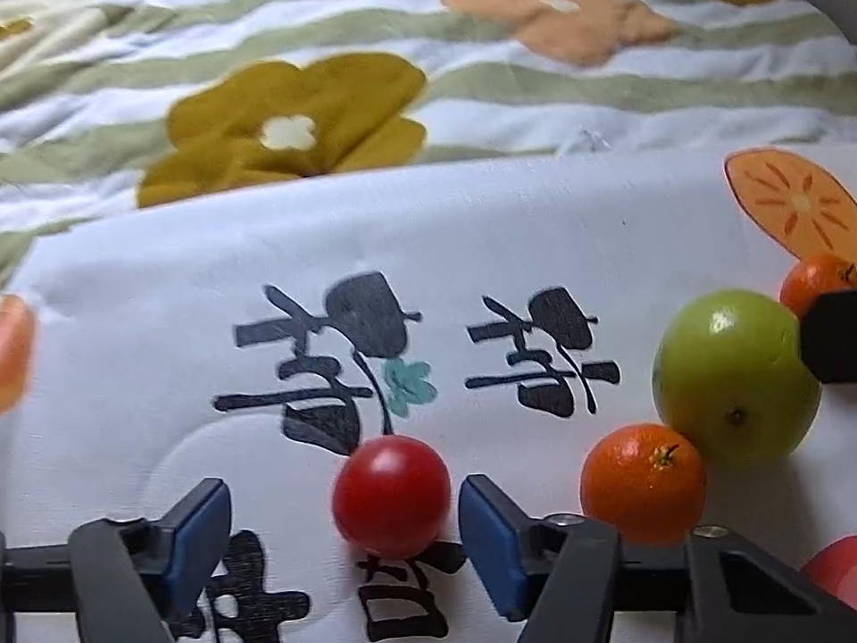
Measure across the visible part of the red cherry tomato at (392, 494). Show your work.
Real size ≈ 3.1 cm
Endpoints: (372, 551), (413, 438)
Apparent size = √((413 - 372)² + (551 - 438)²) = 120 px
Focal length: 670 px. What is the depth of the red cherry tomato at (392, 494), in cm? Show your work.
Depth = focal length · real size / apparent size = 670 · 3.1 / 120 = 17.3 cm
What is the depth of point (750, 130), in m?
0.570
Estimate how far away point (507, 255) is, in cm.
24.0
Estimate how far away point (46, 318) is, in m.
0.230
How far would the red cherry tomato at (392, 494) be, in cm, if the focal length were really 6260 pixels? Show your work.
Depth = focal length · real size / apparent size = 6260 · 3.1 / 120 = 161.7 cm
